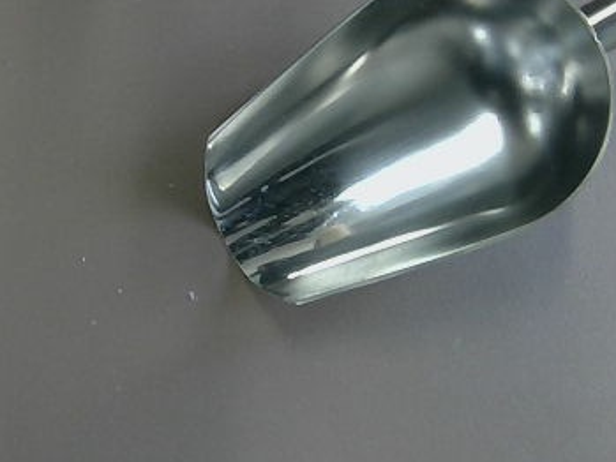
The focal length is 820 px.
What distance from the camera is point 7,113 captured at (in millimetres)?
317

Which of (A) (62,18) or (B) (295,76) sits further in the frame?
(A) (62,18)

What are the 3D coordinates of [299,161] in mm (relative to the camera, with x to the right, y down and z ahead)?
(-3, -25, 296)

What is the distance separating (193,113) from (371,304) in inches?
4.00

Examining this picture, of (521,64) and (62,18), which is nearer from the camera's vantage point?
(521,64)

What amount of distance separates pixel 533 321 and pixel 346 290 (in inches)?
2.89

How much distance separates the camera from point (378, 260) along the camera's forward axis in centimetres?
29.3

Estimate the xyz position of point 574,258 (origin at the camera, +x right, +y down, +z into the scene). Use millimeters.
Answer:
(101, 10, 316)

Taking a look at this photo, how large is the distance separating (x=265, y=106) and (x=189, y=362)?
0.100 metres

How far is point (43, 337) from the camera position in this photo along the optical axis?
12.14 inches

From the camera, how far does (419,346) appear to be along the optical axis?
312 millimetres

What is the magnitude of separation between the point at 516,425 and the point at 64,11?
0.780ft

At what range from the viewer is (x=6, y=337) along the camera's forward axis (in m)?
0.308

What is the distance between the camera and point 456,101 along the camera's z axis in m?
0.291

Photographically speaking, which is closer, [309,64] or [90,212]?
[309,64]

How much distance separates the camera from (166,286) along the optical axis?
312 millimetres

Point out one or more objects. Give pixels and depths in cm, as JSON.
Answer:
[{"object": "scoop", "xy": [410, 157], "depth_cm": 29.3}]

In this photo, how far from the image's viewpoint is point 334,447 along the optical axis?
1.008 ft
